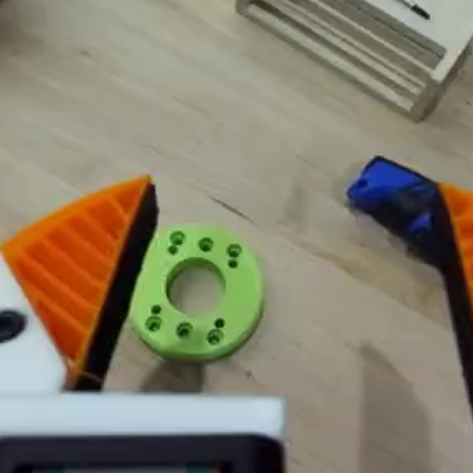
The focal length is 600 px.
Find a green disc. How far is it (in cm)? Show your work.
Pixel: (187, 337)
Endpoints: (182, 360), (217, 228)
Apparent size = √((217 − 182)² + (360 − 228)²) = 137 px
Actual size ≈ 8.6 cm
Distance from the camera = focal length × actual size / apparent size = 600 × 8.6 / 137 = 37.7 cm
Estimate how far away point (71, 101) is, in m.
0.454
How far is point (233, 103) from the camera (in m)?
0.475
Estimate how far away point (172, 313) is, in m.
0.369
